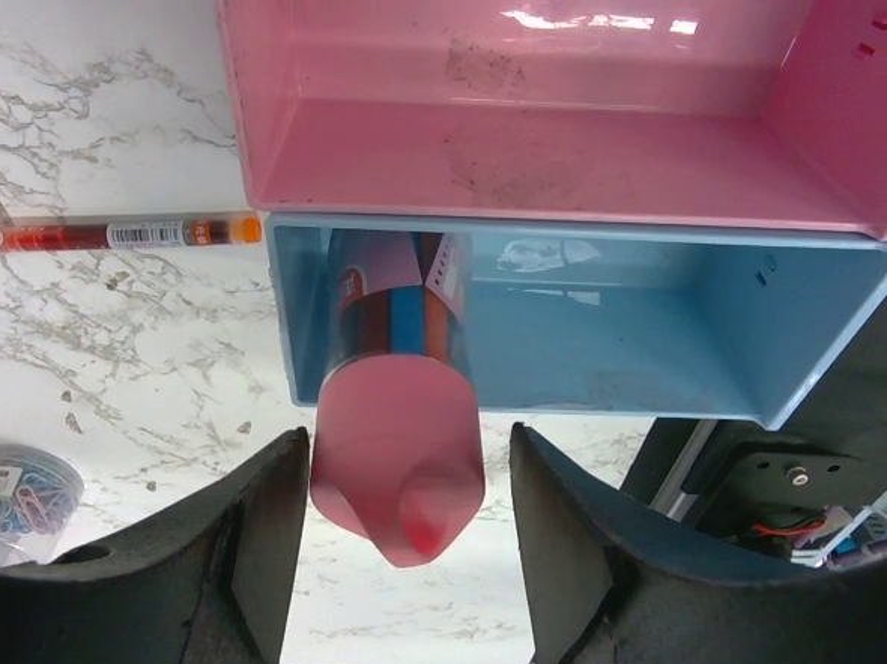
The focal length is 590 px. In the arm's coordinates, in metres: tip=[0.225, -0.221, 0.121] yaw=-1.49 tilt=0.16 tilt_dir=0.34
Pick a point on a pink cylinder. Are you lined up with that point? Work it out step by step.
Pink cylinder: pixel (396, 451)
Going straight down, the gripper lands at: (408, 436)
Error right in the picture ≈ -0.002 m
Error up in the picture ≈ 0.014 m (as if seen from straight overhead; perspective puts the point's pixel below the landing spot)
Picture right, in the arm's axes = (cos(yaw), sin(yaw)) = (cos(-1.49), sin(-1.49)) = (0.081, -0.997)
Picture up, in the arm's axes = (-sin(yaw), cos(yaw)) = (0.997, 0.081)
Move = error right × picture right + error up × picture up = -0.002 × (0.081, -0.997) + 0.014 × (0.997, 0.081) = (0.014, 0.003) m
New position = tip + move = (0.225, -0.221) + (0.014, 0.003) = (0.239, -0.218) m
Length of the move = √(0.014² + 0.003²) = 0.014 m
Lined up (within 0.02 m)? 0.014 < 0.02, so yes
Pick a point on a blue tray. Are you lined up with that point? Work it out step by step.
Blue tray: pixel (602, 331)
Going straight down, the gripper lands at: (408, 436)
Error right in the picture ≈ 0.072 m
Error up in the picture ≈ -0.031 m (as if seen from straight overhead; perspective puts the point's pixel above the landing spot)
Picture right, in the arm's axes = (cos(yaw), sin(yaw)) = (cos(-1.49), sin(-1.49)) = (0.081, -0.997)
Picture up, in the arm's axes = (-sin(yaw), cos(yaw)) = (0.997, 0.081)
Move = error right × picture right + error up × picture up = 0.072 × (0.081, -0.997) + (-0.031) × (0.997, 0.081) = (-0.025, -0.074) m
New position = tip + move = (0.225, -0.221) + (-0.025, -0.074) = (0.200, -0.295) m
Length of the move = √((-0.025)² + (-0.074)²) = 0.078 m
Lined up (within 0.02 m)? 0.078 ≥ 0.02, so no
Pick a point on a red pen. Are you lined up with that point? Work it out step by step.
Red pen: pixel (105, 233)
Going straight down, the gripper lands at: (408, 436)
Error right in the picture ≈ -0.121 m
Error up in the picture ≈ 0.001 m
Picture right, in the arm's axes = (cos(yaw), sin(yaw)) = (cos(-1.49), sin(-1.49)) = (0.081, -0.997)
Picture up, in the arm's axes = (-sin(yaw), cos(yaw)) = (0.997, 0.081)
Move = error right × picture right + error up × picture up = -0.121 × (0.081, -0.997) + 0.001 × (0.997, 0.081) = (-0.009, 0.121) m
New position = tip + move = (0.225, -0.221) + (-0.009, 0.121) = (0.216, -0.100) m
Length of the move = √((-0.009)² + 0.121²) = 0.121 m
Lined up (within 0.02 m)? 0.121 ≥ 0.02, so no
